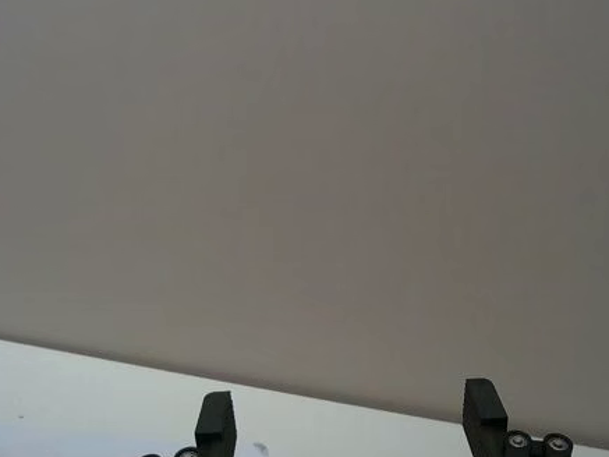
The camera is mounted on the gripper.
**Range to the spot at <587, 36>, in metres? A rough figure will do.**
Depth: 0.30 metres.

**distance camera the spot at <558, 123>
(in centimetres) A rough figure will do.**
The depth is 32 centimetres.

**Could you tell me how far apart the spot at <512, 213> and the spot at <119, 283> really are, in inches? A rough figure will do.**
My estimate is 13 inches.

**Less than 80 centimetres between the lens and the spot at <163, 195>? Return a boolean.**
True

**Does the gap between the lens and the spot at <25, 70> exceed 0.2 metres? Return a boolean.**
True

